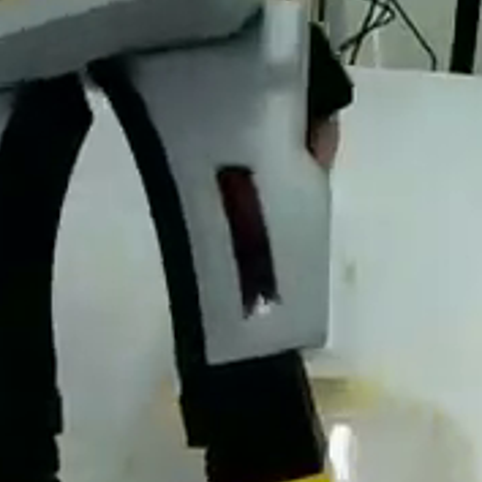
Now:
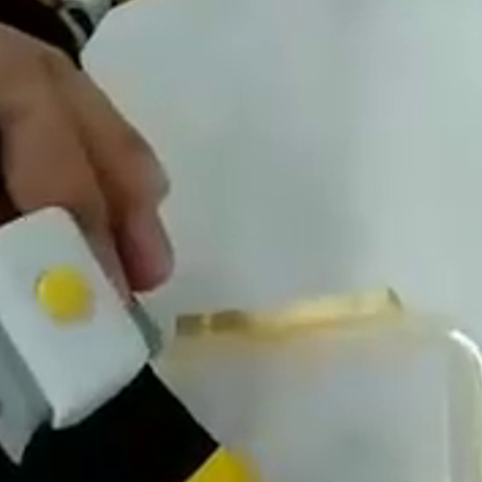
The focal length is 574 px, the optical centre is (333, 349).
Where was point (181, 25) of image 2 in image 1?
hidden
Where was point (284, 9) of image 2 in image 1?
hidden
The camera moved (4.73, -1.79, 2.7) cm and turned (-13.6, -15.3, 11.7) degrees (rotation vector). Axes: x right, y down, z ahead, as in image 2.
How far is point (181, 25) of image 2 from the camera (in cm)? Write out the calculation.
Same point in image 1: hidden, so can't triangulate
Depth: about 40.4 cm
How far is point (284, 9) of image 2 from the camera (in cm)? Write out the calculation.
Same point in image 1: hidden, so can't triangulate
Depth: about 36.0 cm
